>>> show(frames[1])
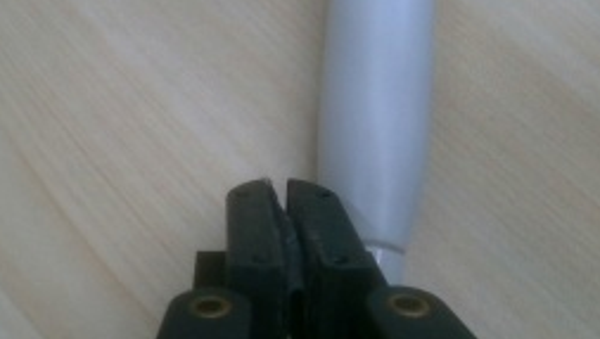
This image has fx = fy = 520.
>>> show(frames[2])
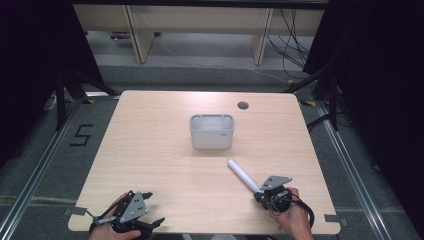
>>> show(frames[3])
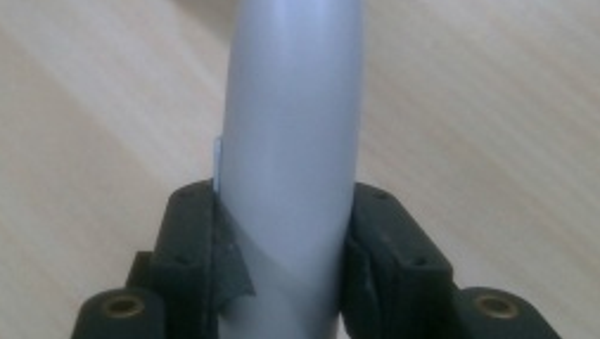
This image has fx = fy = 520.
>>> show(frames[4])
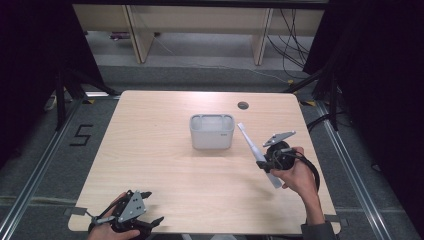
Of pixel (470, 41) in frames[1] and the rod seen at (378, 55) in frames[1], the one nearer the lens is the rod seen at (378, 55) in frames[1].
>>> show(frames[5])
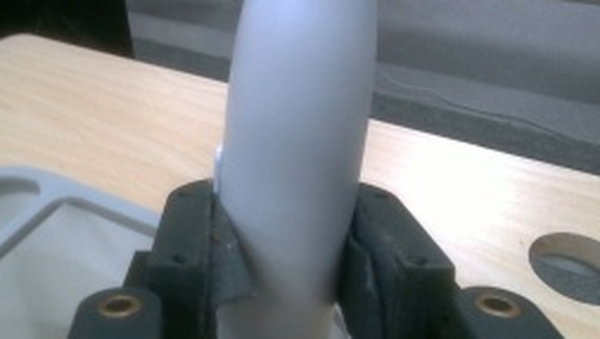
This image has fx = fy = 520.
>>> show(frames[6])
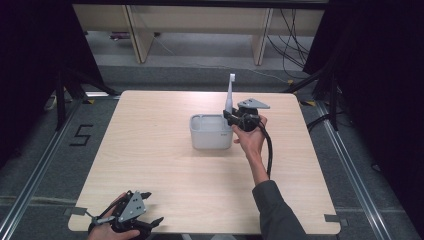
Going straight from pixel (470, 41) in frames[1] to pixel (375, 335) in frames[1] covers 107 mm.
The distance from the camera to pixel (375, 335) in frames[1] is 67 mm.
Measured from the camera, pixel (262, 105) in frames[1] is 134 mm away.
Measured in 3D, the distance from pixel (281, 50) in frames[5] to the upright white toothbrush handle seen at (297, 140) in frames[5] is 14 mm.
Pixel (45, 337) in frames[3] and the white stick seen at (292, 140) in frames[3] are 146 mm apart.
